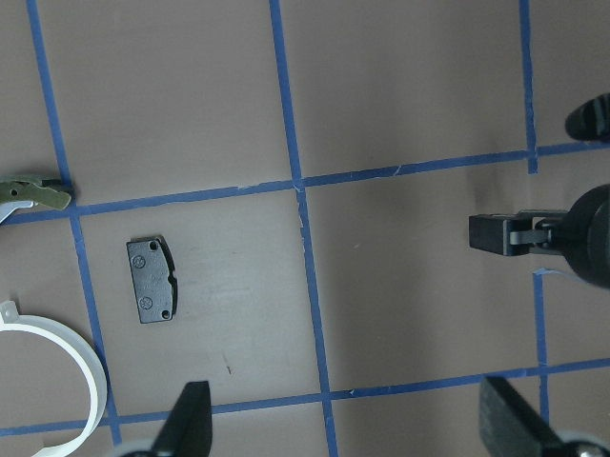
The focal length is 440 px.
What is the direct line distance between the surface at [543, 228] and the surface at [20, 221]? [m] No need to be exact. Number only. 0.50
Which one is deeper in the image, the surface at [18, 166] or the surface at [543, 228]? surface at [18, 166]
From the camera, how far is the surface at [329, 27]? [m] No need to be exact. Number only. 0.44
Can you tell how far the surface at [261, 430] is from the camera? [m] No need to be exact. Number only. 0.50
How far away does the surface at [437, 28] sit from the point where this was shot? [m] No need to be exact. Number only. 0.44
Find the depth of the surface at [583, 145]. [m] No need to be exact. Number only. 0.45
the depth at the surface at [20, 221]? [m] No need to be exact. Number only. 0.47
